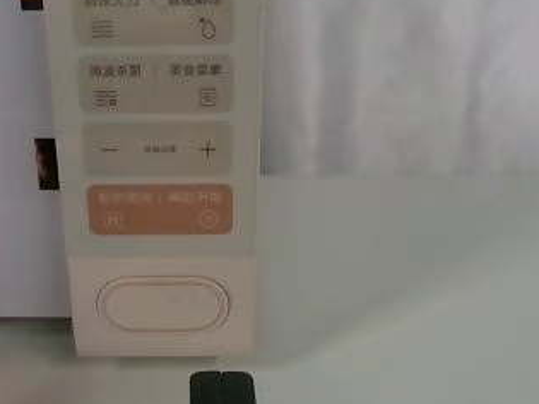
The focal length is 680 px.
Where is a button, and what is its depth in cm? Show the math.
Pixel: (163, 307)
Endpoints: (96, 304), (228, 304)
Size in the image = 228 − 96 = 132 px
Physical size ≈ 5.7 cm
Distance = focal length × physical size / size in the image = 680 × 5.7 / 132 = 29.4 cm
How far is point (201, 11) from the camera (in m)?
0.242
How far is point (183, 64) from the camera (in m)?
0.249
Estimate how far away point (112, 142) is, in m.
0.262
